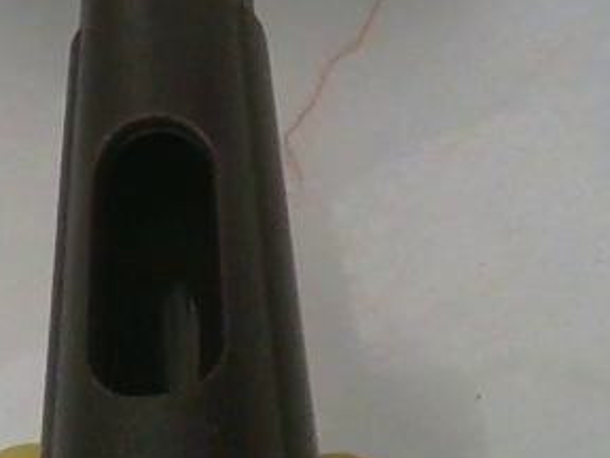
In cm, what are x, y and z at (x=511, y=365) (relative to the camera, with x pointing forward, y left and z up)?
(16.3, -3.8, -2.5)

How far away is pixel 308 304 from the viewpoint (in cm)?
16.9

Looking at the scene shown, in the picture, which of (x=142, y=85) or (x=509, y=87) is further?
(x=509, y=87)

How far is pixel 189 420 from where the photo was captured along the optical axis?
0.065 metres

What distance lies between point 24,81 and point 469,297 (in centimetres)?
11.0

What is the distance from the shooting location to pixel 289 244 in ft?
0.261

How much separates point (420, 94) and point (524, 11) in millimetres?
28

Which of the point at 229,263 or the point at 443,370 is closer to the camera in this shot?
the point at 229,263

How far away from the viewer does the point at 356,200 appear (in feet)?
0.568

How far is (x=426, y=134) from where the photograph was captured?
175 millimetres

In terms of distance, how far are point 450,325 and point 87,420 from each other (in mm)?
109

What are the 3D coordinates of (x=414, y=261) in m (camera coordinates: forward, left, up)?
(0.169, -0.021, -0.006)

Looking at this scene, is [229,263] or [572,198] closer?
[229,263]

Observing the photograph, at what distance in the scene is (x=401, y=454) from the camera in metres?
0.161

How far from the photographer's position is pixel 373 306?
0.550 ft

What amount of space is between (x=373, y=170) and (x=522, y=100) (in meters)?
0.033

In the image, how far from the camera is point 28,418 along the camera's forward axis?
0.169m

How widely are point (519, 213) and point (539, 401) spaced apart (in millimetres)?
36

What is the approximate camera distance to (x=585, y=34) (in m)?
0.176

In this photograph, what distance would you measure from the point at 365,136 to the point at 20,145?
78 millimetres

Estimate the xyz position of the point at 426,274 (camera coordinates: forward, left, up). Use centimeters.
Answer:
(16.8, -2.3, -0.9)
